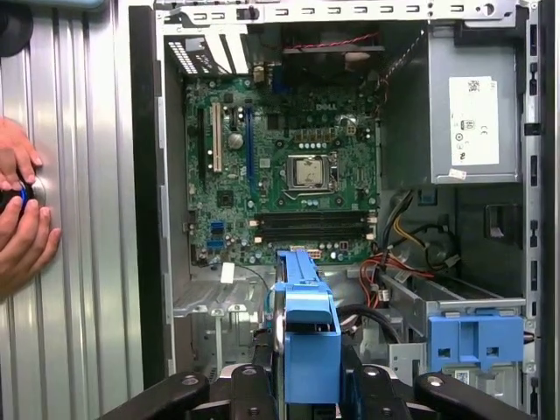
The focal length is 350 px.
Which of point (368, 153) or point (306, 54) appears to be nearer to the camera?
point (306, 54)

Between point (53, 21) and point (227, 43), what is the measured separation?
0.292 m

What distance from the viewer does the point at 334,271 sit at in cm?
46.2

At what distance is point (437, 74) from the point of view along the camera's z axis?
0.997 feet

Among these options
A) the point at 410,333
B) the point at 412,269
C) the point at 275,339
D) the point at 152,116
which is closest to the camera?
the point at 275,339

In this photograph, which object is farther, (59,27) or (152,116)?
(59,27)

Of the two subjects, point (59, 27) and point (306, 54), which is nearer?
point (306, 54)

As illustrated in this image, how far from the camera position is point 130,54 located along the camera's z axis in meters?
0.288

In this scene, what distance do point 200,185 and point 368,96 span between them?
0.245 meters

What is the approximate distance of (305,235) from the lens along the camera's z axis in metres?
0.444

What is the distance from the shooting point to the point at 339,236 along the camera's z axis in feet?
1.468

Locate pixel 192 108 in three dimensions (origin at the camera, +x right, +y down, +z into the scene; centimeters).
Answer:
(-11.2, -13.6, 44.3)

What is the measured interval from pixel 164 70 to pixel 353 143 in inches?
9.80

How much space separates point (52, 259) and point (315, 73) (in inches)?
16.45

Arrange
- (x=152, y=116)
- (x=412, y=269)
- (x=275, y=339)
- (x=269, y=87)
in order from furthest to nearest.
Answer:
1. (x=269, y=87)
2. (x=412, y=269)
3. (x=152, y=116)
4. (x=275, y=339)

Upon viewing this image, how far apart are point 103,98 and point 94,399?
411mm

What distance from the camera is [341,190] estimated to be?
44.9 centimetres

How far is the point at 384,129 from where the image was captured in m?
0.444

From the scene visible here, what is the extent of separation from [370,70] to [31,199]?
43.9 cm

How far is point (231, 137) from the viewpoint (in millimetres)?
438

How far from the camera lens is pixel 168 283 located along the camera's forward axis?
0.981 ft

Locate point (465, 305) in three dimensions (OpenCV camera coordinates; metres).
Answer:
(0.163, 0.080, 0.301)

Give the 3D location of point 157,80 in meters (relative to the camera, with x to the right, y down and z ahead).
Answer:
(-0.104, -0.114, 0.294)
